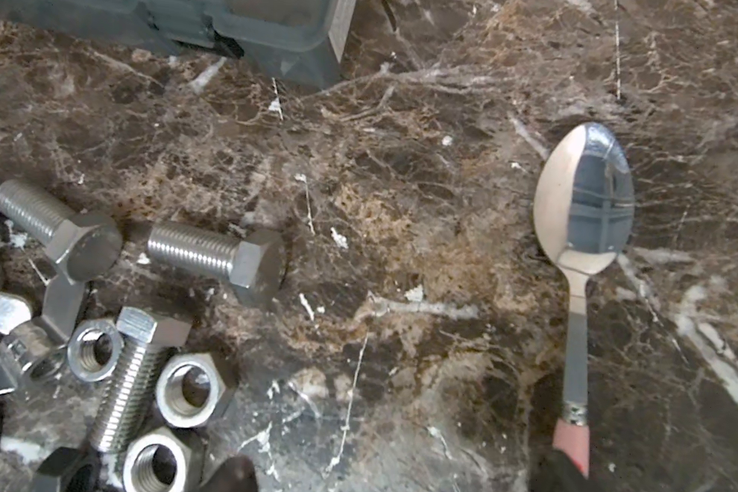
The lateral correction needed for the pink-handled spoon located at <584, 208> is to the right.
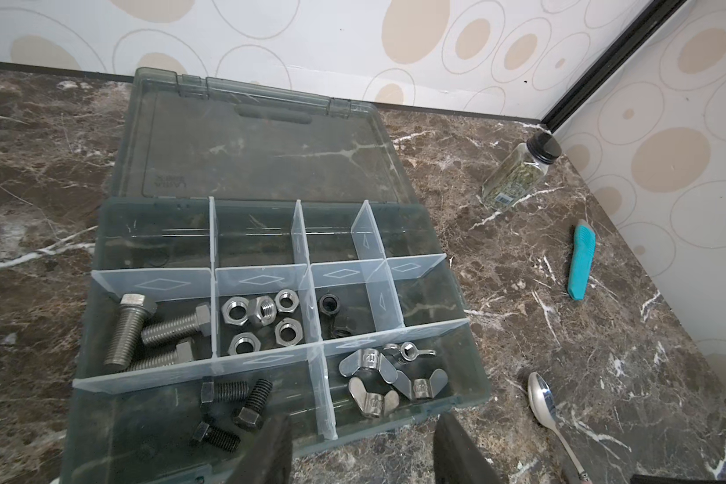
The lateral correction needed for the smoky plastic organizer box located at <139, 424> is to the left.
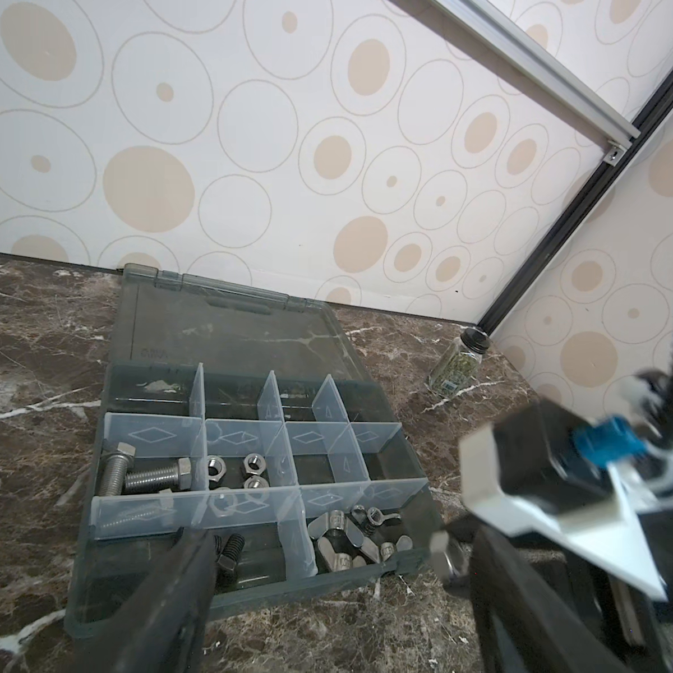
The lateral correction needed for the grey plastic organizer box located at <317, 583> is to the left.
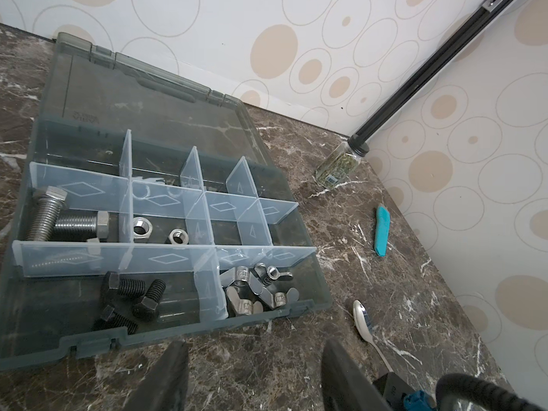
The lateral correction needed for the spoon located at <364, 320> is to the right.
